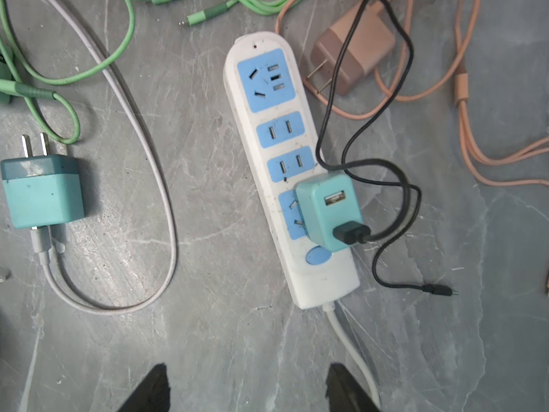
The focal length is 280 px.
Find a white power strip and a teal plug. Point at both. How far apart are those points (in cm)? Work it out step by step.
White power strip: pixel (262, 73), depth ≈ 19.8 cm
Teal plug: pixel (41, 180), depth ≈ 19.3 cm
Offset in the image plane ≈ 16.7 cm
Depth offset = 19.8 − 19.3 = 0.5 cm
Distance = √(offset in the image plane² + depth offset²) = √(16.7² + 0.5²) = 16.7 cm
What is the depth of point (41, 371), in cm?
23.0
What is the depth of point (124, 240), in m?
0.227
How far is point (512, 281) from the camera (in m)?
0.262
